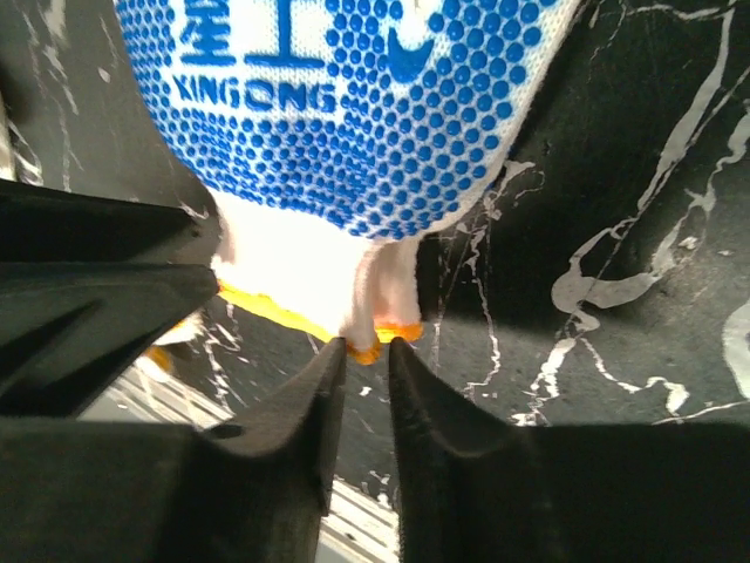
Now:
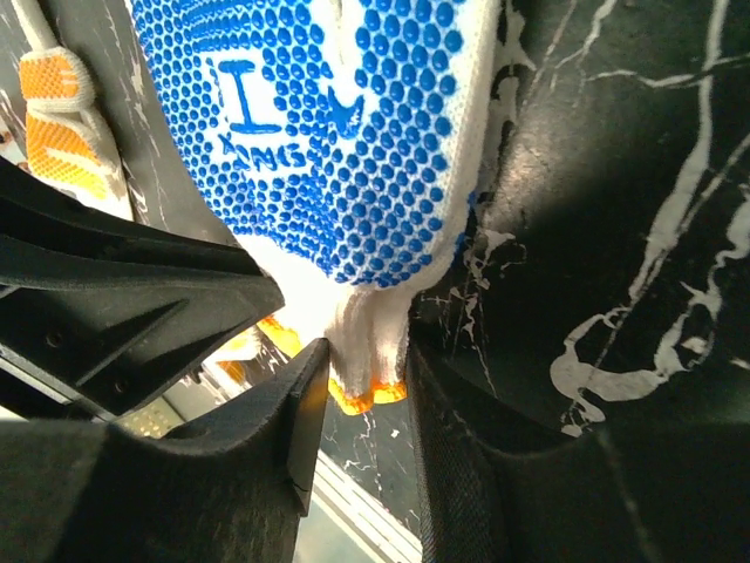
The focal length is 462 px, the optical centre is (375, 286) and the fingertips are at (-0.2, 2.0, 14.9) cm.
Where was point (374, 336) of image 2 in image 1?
[380, 286]
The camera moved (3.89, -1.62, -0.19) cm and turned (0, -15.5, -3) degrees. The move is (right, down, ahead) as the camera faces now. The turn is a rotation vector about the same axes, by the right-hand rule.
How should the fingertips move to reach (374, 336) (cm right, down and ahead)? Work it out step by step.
Same point in image 1: (380, 286)
Lens distortion: small
Corrected for the turn = (380, 286) rotated by (0, 15.5, 3) degrees = (508, 290)
Disparity in x = 508 - 374 = 134 px
Pixels from centre = 508 - 375 = 133 px
Depth = (focal length · move right - pixels from centre · move ahead) / disparity = (462 · 3.89 - 133 · (-0.19)) / 134 = (1797.18 - (-25.27)) / 134 = 1822.45 / 134 = 13.6 cm
Right of the camera = (x - centre x) · depth / focal length = (374 - 375) · 13.6 / 462 = 0.0 cm
Down from the camera = (y - centre y) · depth / focal length = (336 - 286) · 13.6 / 462 = 1.5 cm
From the fingertips = (right, down, depth) - fingertips = (0.0, 1.5, 13.6) - (-0.2, 2.0, 14.9) = (0.2, -0.5, -1.3) cm
Between the fingers? maybe
